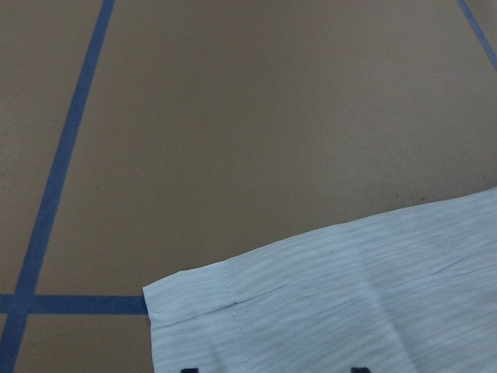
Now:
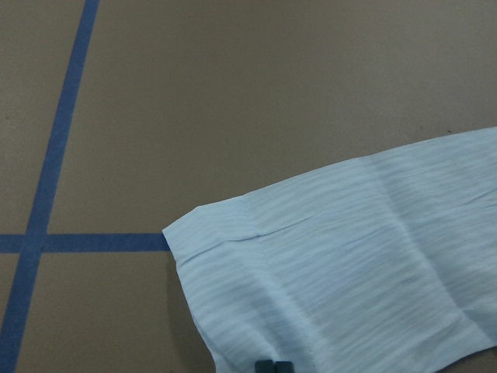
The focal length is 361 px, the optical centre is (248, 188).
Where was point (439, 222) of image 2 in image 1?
[408, 293]
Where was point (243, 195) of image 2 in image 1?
[224, 260]
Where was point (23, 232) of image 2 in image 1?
[12, 293]
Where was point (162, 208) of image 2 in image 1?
[146, 272]
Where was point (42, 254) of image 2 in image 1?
[29, 315]
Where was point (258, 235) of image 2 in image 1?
[235, 302]
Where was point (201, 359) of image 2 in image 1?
out of view
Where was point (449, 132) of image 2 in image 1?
[423, 200]
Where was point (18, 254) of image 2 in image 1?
[6, 315]
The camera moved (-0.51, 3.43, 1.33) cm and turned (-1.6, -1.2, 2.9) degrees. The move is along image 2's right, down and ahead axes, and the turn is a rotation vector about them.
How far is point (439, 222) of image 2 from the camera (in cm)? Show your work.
Same point in image 1: (408, 293)
Lens distortion: small
Corrected for the turn = (408, 293) rotated by (1.6, 1.2, -2.9) degrees = (421, 275)
Shift in y = 275 - 222 = 53 px
Pixels from centre = 275 - 188 = 87 px
Depth = (focal length * move down - pixels from centre * move ahead) / shift = (361 * 3.43 - 87 * 1.33) / 53 = (1238.23 - 115.71) / 53 = 1122.52 / 53 = 21.2 cm
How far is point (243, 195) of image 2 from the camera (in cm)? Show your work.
Same point in image 1: (224, 260)
Lens distortion: small
Corrected for the turn = (224, 260) rotated by (1.6, 1.2, -2.9) degrees = (235, 250)
Shift in y = 250 - 195 = 55 px
Pixels from centre = 250 - 188 = 62 px
Depth = (focal length * move down - pixels from centre * move ahead) / shift = (361 * 3.43 - 62 * 1.33) / 55 = (1238.23 - 82.46) / 55 = 1155.77 / 55 = 21.0 cm
